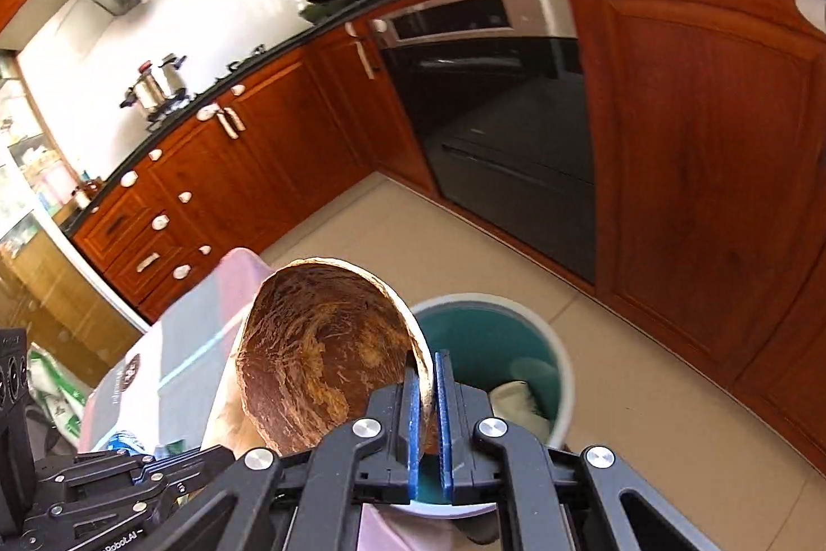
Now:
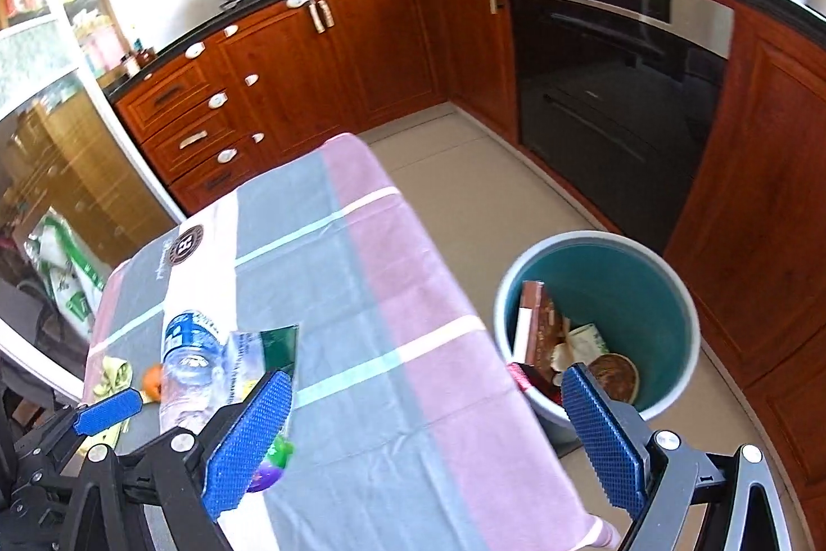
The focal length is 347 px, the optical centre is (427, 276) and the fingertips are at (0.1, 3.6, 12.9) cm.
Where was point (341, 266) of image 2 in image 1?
[218, 382]
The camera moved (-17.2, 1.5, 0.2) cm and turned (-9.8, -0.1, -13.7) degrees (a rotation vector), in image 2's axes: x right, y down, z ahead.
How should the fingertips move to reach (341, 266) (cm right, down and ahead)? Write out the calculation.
Same point in image 1: (218, 382)
Lens distortion: too large to triangulate
Depth by eye ≈ 35.1 cm
Right of the camera = (x − centre x) × depth ÷ focal length = (341 − 427) × 35.1 ÷ 347 = -8.7 cm
Down from the camera = (y − centre y) × depth ÷ focal length = (266 − 276) × 35.1 ÷ 347 = -1.0 cm
From the fingertips = (right, down, depth) − fingertips = (-8.7, -1.0, 35.1) − (0.1, 3.6, 12.9) = (-8.8, -4.6, 22.2) cm
Would closing now pinch that exact spot? no
